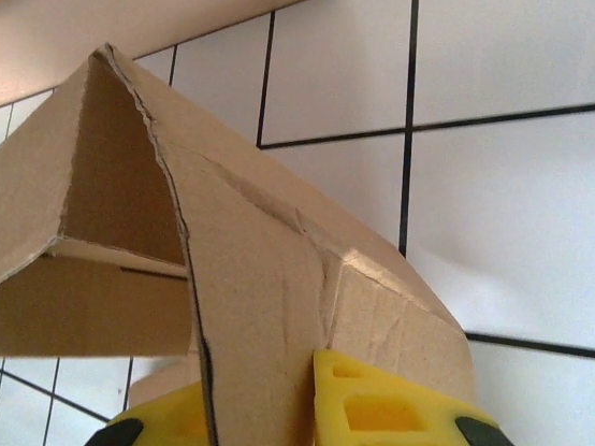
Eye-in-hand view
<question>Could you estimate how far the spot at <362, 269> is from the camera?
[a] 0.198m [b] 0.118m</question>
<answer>[b] 0.118m</answer>
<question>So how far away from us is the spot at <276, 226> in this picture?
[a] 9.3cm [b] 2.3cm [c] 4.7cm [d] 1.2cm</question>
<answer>[a] 9.3cm</answer>
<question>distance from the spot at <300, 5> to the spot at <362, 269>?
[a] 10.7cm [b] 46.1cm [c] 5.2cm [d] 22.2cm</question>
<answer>[d] 22.2cm</answer>
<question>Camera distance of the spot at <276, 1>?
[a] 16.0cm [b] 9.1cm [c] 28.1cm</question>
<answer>[c] 28.1cm</answer>
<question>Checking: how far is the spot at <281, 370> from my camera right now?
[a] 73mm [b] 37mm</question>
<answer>[a] 73mm</answer>
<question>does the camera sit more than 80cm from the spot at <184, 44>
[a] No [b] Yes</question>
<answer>[a] No</answer>
